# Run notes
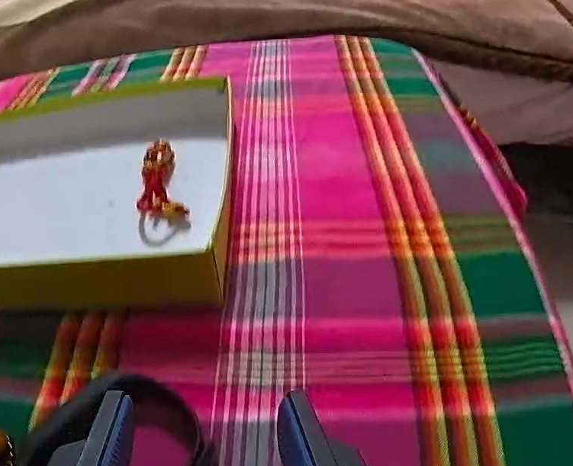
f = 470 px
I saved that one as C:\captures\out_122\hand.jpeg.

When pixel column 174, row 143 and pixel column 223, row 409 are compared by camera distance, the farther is pixel column 174, row 143.
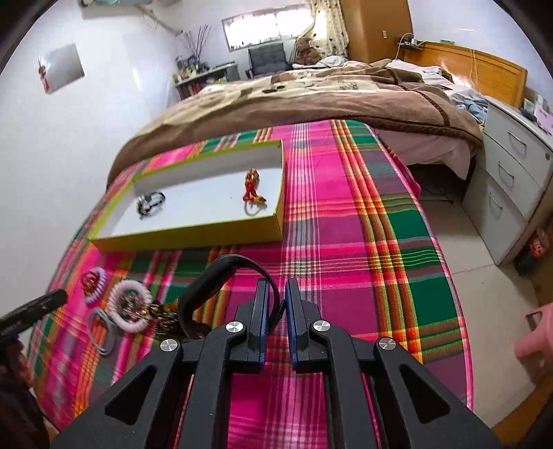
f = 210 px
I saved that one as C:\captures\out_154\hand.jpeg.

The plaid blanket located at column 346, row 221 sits 19.3 centimeters from the camera.
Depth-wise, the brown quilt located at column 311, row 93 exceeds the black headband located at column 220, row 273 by 64.8 centimeters.
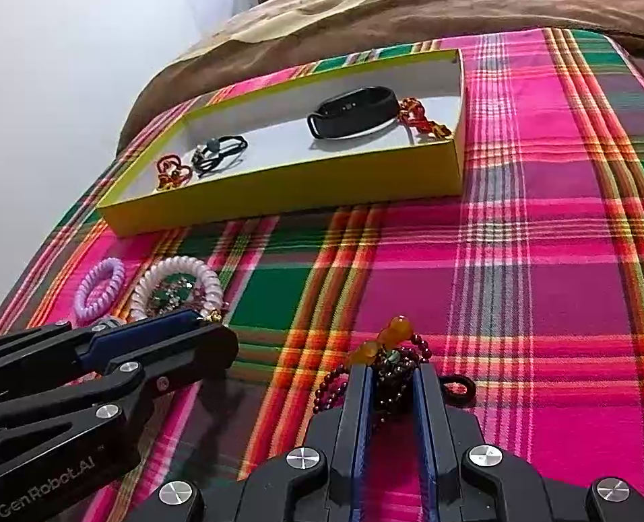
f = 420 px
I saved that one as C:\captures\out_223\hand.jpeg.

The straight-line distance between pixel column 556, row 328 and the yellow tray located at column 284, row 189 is 16.2 centimeters.
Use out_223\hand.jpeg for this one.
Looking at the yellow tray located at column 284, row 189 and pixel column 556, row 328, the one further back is the yellow tray located at column 284, row 189.
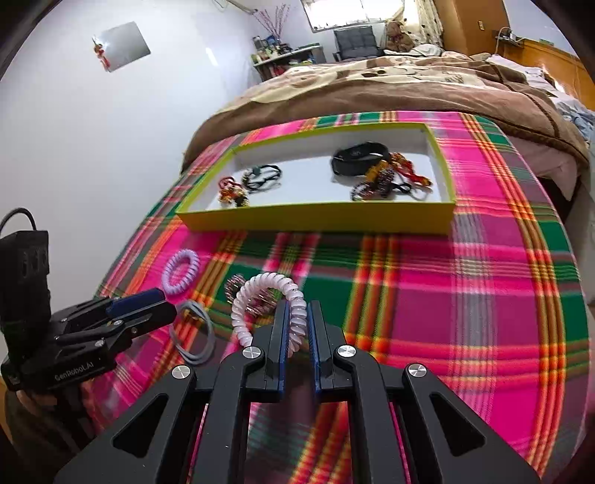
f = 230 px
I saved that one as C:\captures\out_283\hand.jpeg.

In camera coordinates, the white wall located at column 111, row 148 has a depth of 95.6 centimeters.
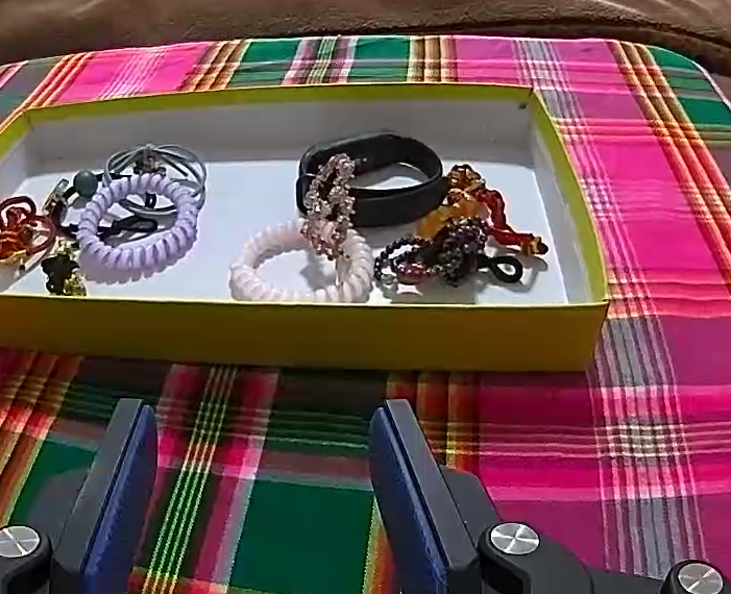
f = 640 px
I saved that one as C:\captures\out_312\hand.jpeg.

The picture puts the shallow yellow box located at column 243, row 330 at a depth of 20.9 centimeters.
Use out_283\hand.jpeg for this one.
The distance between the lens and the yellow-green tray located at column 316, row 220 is 18.5 centimeters.
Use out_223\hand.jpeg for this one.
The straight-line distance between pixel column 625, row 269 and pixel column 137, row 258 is 30.2 centimeters.
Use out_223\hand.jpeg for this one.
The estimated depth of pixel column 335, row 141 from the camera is 29.1 centimeters.
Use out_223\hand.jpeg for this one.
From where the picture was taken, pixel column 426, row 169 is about 20.0 centimeters away.
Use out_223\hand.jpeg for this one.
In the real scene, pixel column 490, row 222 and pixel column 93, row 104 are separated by 179.3 centimeters, point to point.
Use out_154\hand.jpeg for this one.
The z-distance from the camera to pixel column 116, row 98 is 121.1 centimeters.
